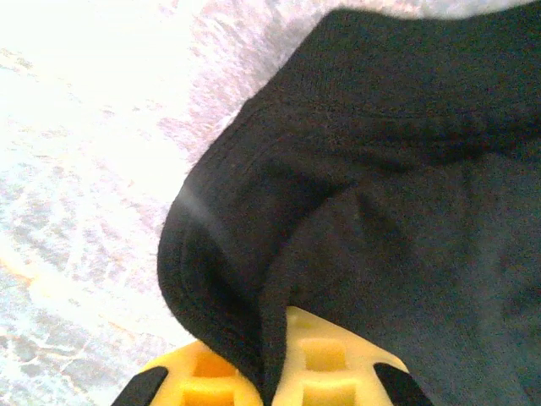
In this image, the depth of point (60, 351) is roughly 13.1 centimetres.
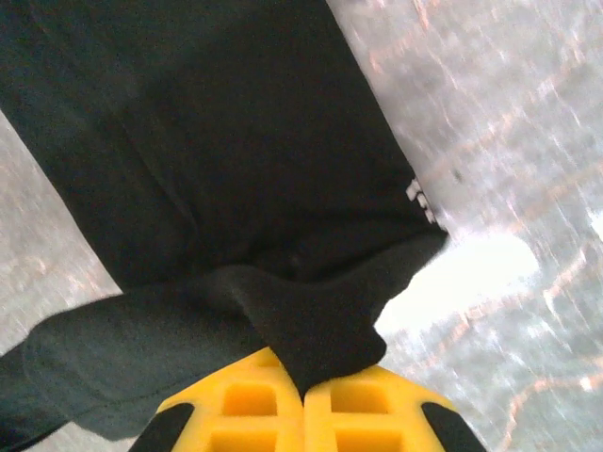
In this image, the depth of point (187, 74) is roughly 22.4 centimetres.
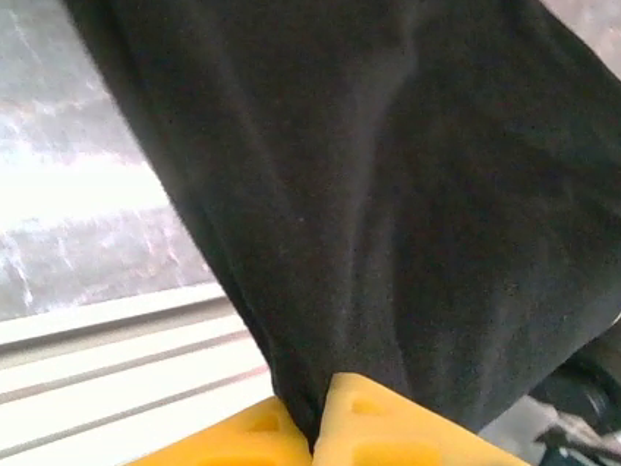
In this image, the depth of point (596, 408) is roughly 38.1 centimetres.
